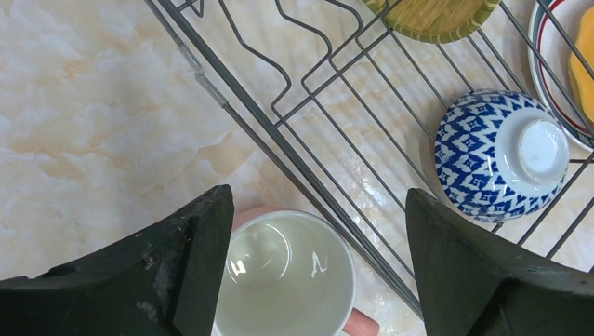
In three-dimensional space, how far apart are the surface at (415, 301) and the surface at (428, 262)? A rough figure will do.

approx. 23 cm

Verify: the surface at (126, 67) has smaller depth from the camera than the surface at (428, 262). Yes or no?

no

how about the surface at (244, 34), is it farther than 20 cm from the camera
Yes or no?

yes

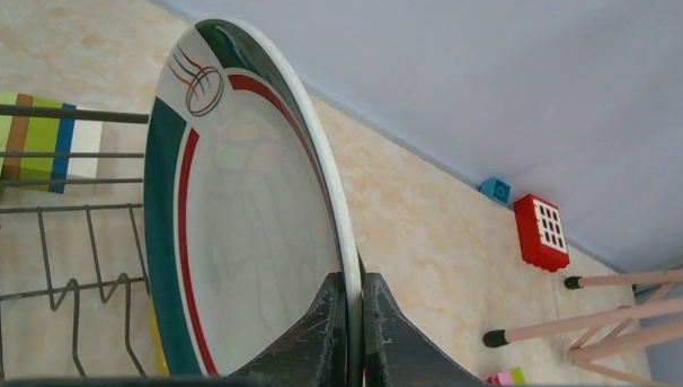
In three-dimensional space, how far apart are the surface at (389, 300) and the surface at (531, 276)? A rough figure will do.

approx. 60 cm

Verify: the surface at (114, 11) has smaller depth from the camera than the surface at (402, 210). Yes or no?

yes

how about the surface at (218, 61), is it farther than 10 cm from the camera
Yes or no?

yes

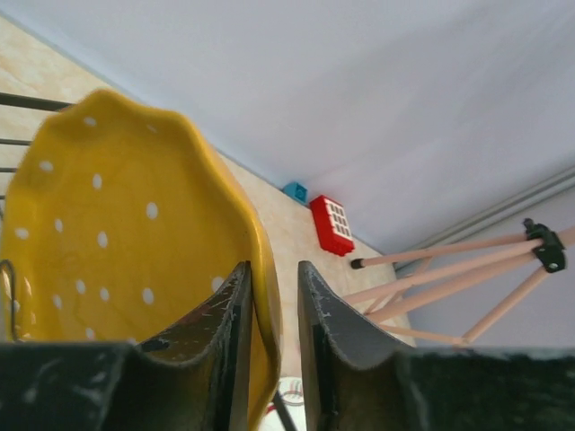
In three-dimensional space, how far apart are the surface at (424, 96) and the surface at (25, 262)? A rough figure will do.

approx. 55 cm

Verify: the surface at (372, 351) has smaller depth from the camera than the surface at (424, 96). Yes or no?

yes

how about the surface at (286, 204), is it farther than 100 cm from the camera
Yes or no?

no

